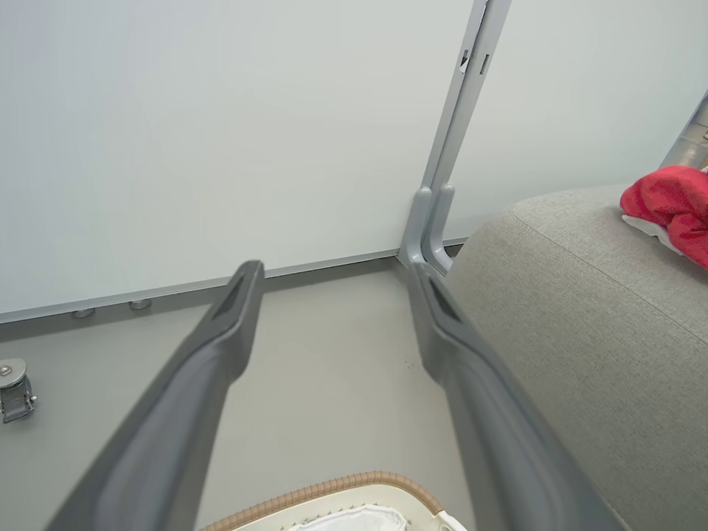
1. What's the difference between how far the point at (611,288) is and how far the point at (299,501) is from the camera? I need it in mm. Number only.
74
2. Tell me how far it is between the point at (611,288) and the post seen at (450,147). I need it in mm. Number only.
435
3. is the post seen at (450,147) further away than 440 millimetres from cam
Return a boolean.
true
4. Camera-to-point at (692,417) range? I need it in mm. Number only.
352
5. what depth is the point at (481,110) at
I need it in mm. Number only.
729
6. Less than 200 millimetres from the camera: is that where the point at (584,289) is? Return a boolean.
false
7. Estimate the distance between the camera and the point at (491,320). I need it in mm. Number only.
530
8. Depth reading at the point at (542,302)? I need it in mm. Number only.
465
